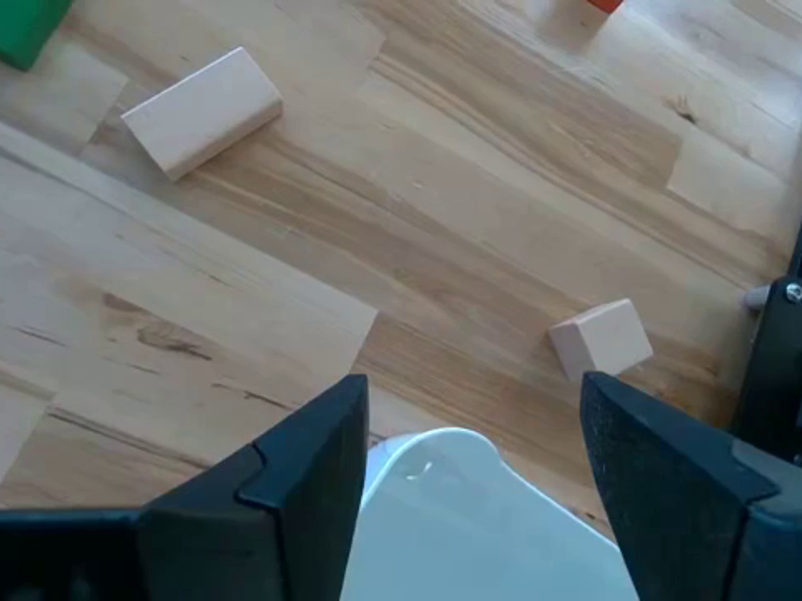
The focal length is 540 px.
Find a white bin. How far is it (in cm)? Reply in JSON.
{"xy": [465, 536], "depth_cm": 19.1}
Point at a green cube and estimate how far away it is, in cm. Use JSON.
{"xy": [5, 27], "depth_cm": 22.2}
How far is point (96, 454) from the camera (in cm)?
21.9
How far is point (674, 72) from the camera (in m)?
0.320
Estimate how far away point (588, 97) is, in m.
0.302
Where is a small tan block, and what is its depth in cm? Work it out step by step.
Position in the image: (224, 101)
Edge pixels: (146, 149), (263, 75)
Size in the image = sqrt((263 - 146)^2 + (149 - 75)^2) = 138 px
Physical size: about 6.1 cm
Distance from the camera = focal length * physical size / size in the image = 540 * 6.1 / 138 = 23.9 cm
